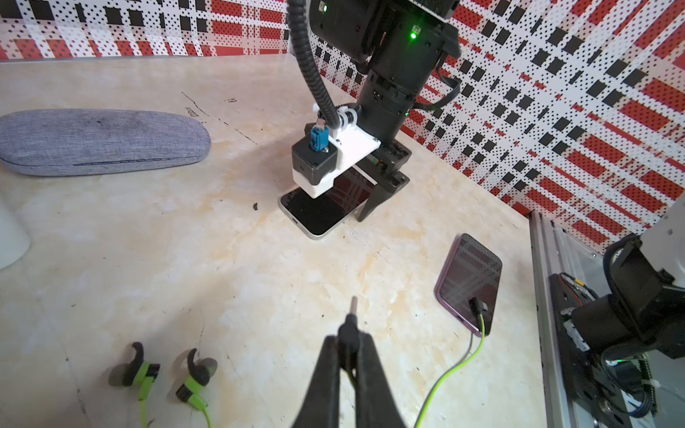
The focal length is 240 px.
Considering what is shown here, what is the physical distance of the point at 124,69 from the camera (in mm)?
359

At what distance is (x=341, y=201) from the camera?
33.5 centimetres

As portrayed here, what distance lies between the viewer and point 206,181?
282 millimetres

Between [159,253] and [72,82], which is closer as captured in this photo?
[159,253]

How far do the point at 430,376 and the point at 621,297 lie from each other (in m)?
0.255

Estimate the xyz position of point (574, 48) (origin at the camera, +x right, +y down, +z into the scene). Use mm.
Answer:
(409, -274, 430)

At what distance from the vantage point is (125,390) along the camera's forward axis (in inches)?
6.08

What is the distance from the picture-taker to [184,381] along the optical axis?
0.167 m

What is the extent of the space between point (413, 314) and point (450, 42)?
259 mm

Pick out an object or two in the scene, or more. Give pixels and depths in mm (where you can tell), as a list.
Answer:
- plug (352, 328): 88 mm
- phone (318, 217): 304 mm
- grey case (99, 140): 222 mm
- table (223, 267): 226 mm
- cable (457, 366)

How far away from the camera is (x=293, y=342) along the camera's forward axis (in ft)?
0.682

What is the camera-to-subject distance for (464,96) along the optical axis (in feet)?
1.791

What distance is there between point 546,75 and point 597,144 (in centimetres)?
16.3

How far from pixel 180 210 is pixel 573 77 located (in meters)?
0.669

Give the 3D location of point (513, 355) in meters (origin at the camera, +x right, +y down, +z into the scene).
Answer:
(0.196, 0.159, 0.282)

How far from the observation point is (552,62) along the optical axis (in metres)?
0.452

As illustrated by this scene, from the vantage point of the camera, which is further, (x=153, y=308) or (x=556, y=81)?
(x=556, y=81)

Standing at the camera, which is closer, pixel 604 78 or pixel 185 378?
pixel 185 378
